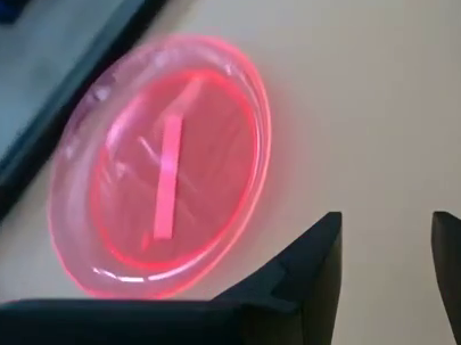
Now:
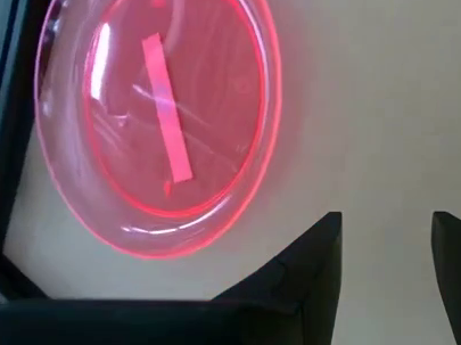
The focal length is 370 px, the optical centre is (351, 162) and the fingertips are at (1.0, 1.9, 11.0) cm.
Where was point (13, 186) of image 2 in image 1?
[4, 210]
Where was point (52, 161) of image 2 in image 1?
[55, 196]
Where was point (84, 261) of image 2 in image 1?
[43, 294]
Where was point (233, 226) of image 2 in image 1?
[199, 282]
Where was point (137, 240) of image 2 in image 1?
[104, 283]
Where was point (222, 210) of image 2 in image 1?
[191, 267]
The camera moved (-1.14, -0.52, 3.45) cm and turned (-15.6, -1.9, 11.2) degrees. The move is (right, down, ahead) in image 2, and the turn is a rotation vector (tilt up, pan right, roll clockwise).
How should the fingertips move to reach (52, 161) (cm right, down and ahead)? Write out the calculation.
In image 1: (55, 196)
Lens distortion: small
Without the rotation = (55, 196) rotated by (15.6, 1.9, -11.2) degrees = (79, 150)
Shift in x = 79 - 52 = 27 px
Pixels from centre = 79 - 351 = -272 px
Depth = (focal length * move right - pixels from centre * move ahead) / shift = (370 * (-1.14) - (-272) * 3.45) / 27 = (-421.8 - (-938.4)) / 27 = 516.6 / 27 = 19.1 cm
Right of the camera: about -15.6 cm
Down from the camera: about -0.1 cm
Offset = (right, down, depth) - fingertips = (-15.6, -0.1, 19.1) - (1.0, 1.9, 11.0) = (-16.6, -2.0, 8.1) cm
Between the fingers? no
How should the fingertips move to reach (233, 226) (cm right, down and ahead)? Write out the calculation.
In image 1: (199, 282)
Lens distortion: small, but the parallax is too slight for a reliable depth
Depth: about 15.9 cm
Right of the camera = (x - centre x) * depth / focal length = (233 - 351) * 15.9 / 370 = -5.1 cm
Down from the camera = (y - centre y) * depth / focal length = (226 - 162) * 15.9 / 370 = 2.8 cm
Offset = (right, down, depth) - fingertips = (-5.1, 2.8, 15.9) - (1.0, 1.9, 11.0) = (-6.1, 0.9, 4.9) cm
Between the fingers? no
